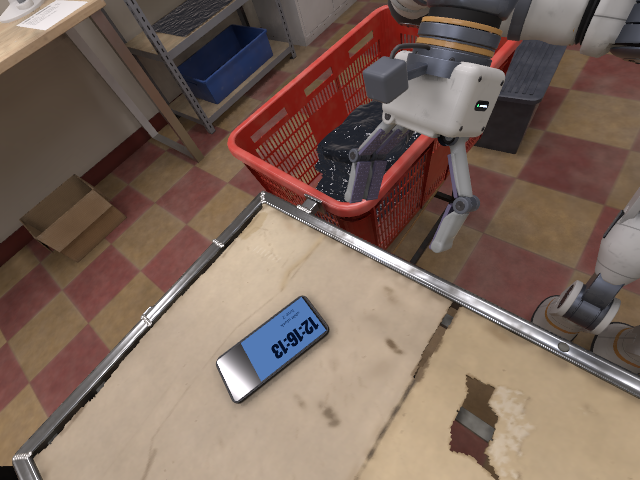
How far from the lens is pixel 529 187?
1.409 m

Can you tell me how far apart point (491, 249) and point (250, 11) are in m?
2.461

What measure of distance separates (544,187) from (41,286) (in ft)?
8.277

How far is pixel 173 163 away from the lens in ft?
6.917

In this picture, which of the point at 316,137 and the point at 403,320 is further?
the point at 316,137

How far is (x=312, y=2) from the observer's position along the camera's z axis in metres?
2.361

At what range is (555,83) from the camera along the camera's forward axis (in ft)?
5.559

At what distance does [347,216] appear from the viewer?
620 millimetres

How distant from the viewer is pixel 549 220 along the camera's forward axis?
130.9 cm

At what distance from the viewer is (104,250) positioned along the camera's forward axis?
1.828 meters

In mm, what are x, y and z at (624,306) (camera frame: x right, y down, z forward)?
(999, 218, 1090)

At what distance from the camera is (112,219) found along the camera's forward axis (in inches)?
73.59

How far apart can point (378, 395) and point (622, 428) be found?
0.253 m

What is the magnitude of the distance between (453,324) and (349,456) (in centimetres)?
20.9

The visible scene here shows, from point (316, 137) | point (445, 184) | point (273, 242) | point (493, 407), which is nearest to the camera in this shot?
point (493, 407)

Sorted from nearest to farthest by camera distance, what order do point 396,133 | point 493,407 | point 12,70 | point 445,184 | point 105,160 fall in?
1. point 396,133
2. point 493,407
3. point 445,184
4. point 12,70
5. point 105,160

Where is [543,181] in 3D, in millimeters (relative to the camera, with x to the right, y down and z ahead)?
(948, -248, 1409)

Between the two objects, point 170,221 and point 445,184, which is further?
point 170,221

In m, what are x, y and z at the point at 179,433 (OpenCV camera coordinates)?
(-0.191, 0.264, 0.452)

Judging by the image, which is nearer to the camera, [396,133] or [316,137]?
[396,133]

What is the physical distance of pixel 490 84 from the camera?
0.256 metres

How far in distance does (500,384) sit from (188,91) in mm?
2102

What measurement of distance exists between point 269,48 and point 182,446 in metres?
2.449
